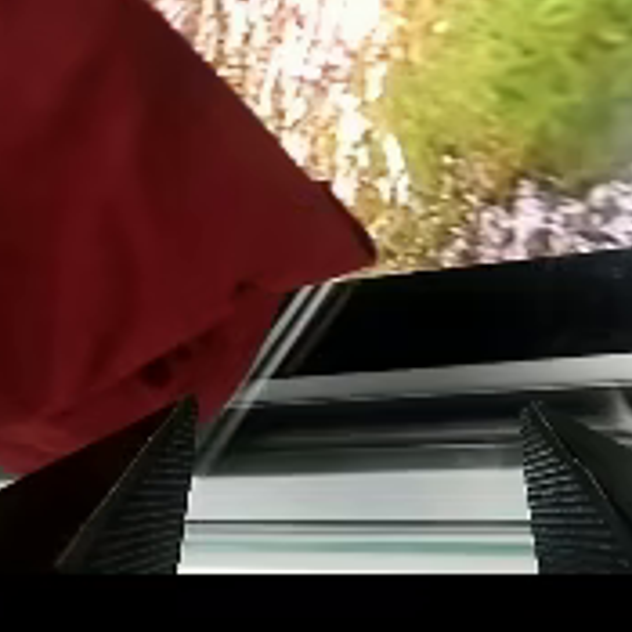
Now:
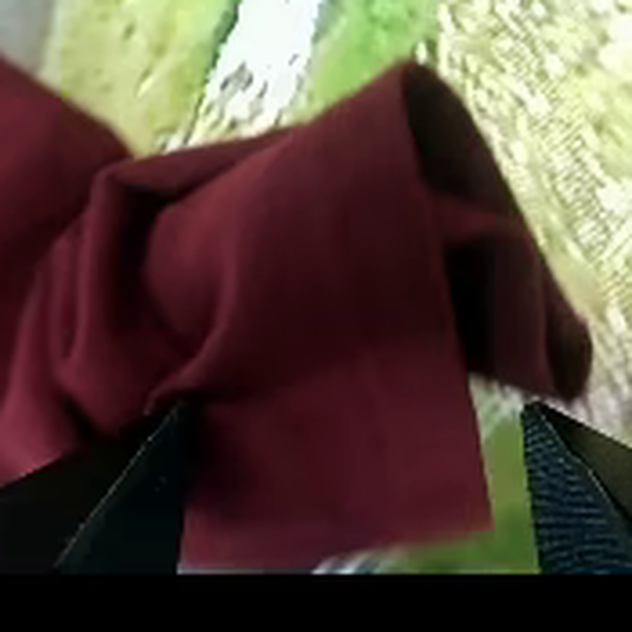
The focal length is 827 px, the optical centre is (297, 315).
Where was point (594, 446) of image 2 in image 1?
on the gripper
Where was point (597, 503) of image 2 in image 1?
on the gripper
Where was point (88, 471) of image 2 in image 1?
on the gripper
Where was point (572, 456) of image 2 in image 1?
on the gripper
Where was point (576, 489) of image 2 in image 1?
on the gripper
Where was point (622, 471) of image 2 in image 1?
on the gripper
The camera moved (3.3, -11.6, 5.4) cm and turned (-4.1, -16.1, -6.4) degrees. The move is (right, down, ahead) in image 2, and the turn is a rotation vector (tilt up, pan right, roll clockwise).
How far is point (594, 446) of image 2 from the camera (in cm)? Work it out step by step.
Match in image 1: it moves with the camera, so can't triangulate
Depth ≈ 15.0 cm
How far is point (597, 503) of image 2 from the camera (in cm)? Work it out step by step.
Match in image 1: it moves with the camera, so can't triangulate
Depth ≈ 14.8 cm
